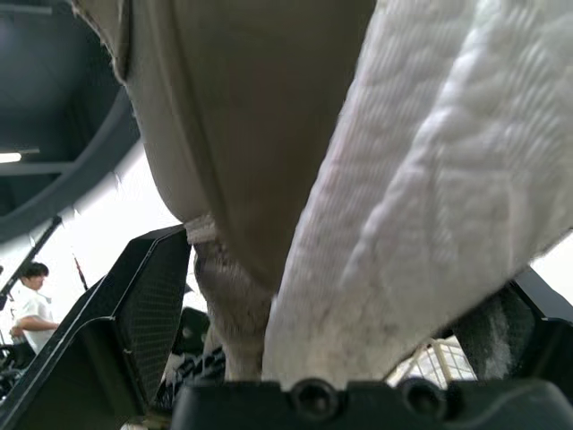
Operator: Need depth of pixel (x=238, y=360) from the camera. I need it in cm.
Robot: I'd estimate 10.0 centimeters.
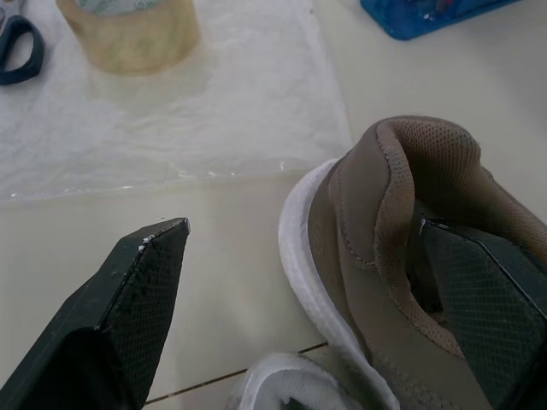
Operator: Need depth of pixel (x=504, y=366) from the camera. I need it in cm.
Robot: I'd estimate 6.4 centimeters.
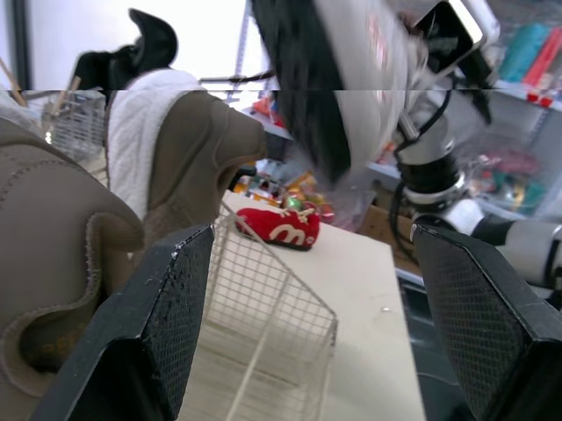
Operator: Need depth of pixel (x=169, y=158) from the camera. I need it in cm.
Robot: I'd estimate 24.9 centimeters.
